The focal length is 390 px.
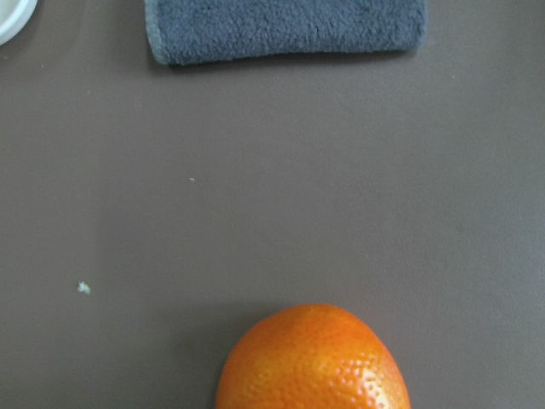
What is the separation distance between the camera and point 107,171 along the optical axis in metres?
0.18

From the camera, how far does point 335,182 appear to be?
0.588 feet

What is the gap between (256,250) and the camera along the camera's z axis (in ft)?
0.59

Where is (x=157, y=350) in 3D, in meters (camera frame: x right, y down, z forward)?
(-0.053, 0.067, 0.180)

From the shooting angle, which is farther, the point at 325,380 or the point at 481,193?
the point at 481,193

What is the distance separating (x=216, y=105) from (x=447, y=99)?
0.11 m

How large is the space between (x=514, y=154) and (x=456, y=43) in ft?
0.19

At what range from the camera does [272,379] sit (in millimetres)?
126

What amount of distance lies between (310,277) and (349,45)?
0.341 ft

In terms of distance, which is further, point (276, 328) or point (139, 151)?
point (139, 151)

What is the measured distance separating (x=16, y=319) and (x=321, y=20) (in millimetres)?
194

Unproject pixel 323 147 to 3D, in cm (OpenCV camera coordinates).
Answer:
(2.3, -2.5, 18.0)

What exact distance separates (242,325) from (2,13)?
7.19 inches

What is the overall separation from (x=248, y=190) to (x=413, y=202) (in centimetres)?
7.5

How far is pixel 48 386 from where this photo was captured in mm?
181

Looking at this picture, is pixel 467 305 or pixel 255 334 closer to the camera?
pixel 255 334

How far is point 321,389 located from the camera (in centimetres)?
12.3

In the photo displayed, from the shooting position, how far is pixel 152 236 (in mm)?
183

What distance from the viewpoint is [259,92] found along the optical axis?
18.3cm

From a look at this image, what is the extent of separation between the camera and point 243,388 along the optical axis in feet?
0.43

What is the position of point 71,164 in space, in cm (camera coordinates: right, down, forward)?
(-9.6, -1.8, 18.6)
